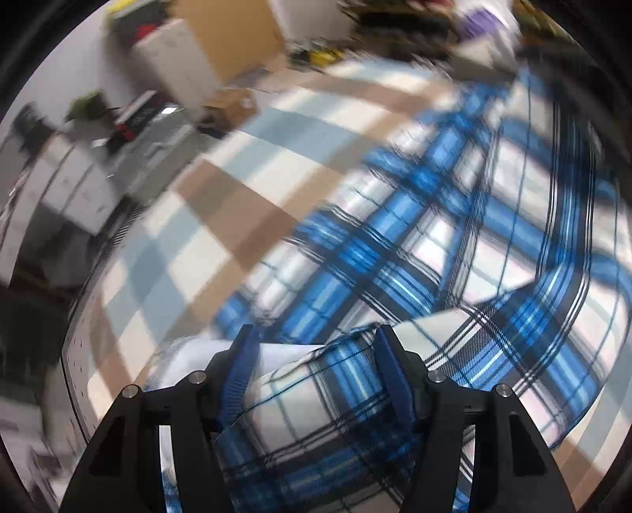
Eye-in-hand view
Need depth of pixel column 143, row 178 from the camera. 33.8 in
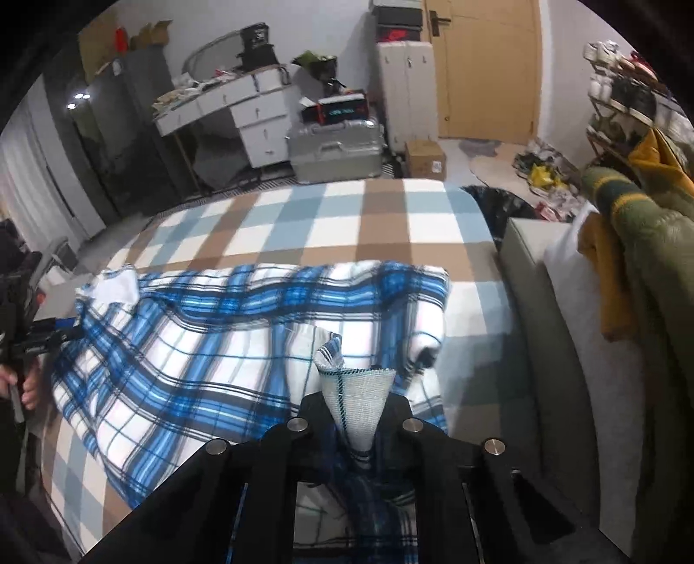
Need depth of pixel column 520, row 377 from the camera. 7.2 in
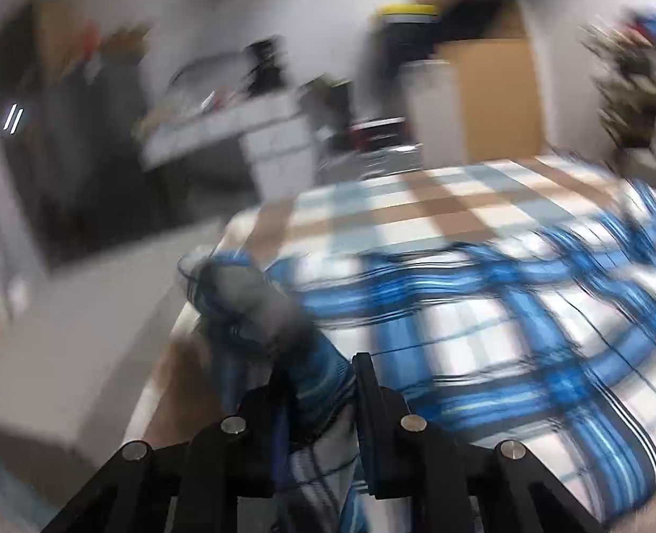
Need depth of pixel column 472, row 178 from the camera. 19.8 in
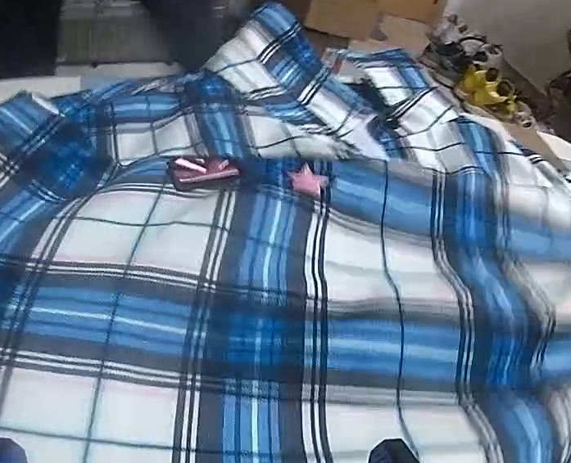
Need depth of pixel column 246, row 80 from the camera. 13.1 in
